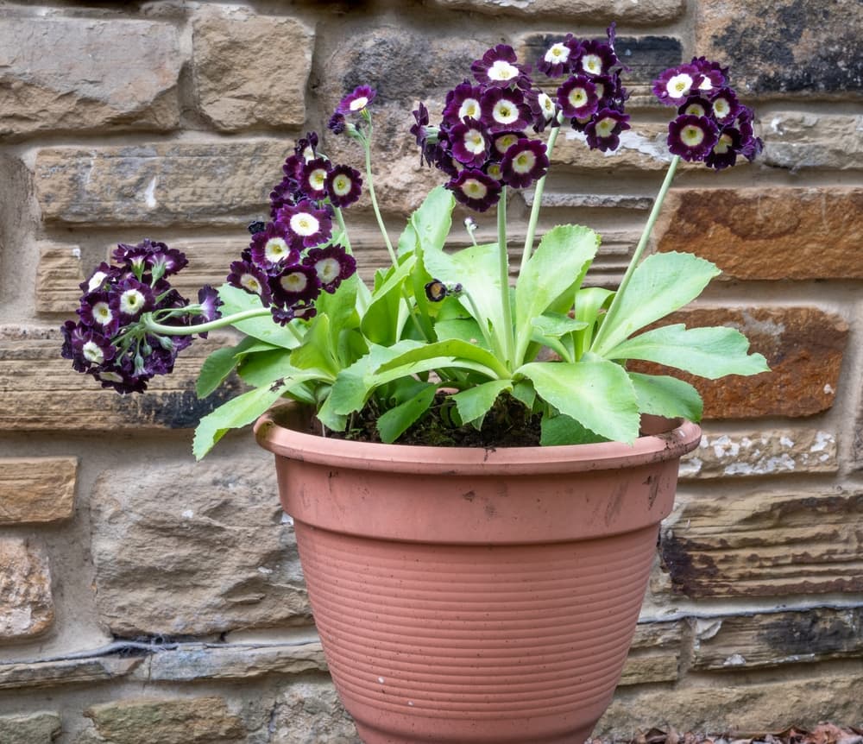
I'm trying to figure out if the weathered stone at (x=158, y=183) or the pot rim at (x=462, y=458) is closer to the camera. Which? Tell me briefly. That's the pot rim.
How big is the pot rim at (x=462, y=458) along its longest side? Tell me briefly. It measures roughly 8.8 inches.
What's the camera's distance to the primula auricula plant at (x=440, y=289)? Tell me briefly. The camera is 35.0 inches from the primula auricula plant at (x=440, y=289).
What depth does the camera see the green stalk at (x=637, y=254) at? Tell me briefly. Looks like 34.6 inches.
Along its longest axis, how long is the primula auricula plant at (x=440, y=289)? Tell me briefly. I'd put the primula auricula plant at (x=440, y=289) at 15.3 inches.
